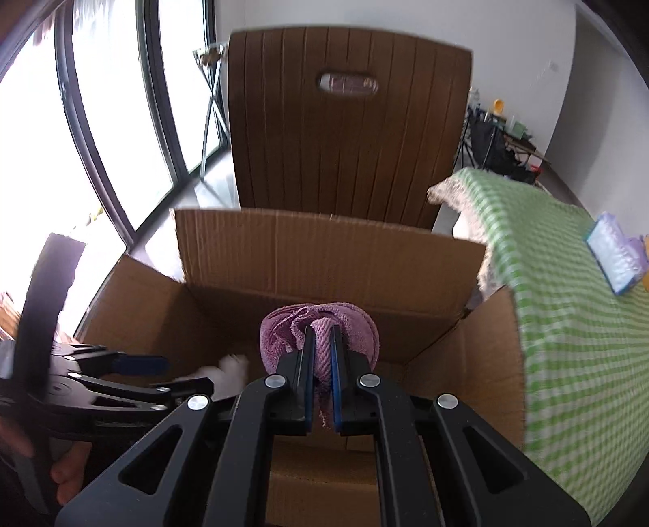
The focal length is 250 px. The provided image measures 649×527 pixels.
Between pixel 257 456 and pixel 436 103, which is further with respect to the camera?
pixel 436 103

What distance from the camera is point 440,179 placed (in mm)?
358

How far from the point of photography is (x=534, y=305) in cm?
13.5

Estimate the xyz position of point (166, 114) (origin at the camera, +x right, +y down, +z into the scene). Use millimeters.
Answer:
(-977, -960, 1107)

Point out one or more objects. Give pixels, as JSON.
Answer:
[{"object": "purple cloth", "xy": [321, 324]}]

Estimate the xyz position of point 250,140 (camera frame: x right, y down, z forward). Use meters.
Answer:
(-0.120, -0.213, 0.364)

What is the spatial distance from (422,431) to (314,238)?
6.62 inches

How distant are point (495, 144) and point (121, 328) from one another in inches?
59.32

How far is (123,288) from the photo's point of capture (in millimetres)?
198

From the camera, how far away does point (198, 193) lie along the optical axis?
1.510 meters

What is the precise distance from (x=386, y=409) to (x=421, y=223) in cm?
40.6

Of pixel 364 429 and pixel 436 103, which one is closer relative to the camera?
pixel 364 429

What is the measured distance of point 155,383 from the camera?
7.63 inches

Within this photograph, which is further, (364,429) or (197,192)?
(197,192)

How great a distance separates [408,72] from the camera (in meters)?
0.273

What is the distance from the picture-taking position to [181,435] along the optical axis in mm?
50

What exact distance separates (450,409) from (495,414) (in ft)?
0.403

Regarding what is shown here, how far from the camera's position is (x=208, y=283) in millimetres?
241
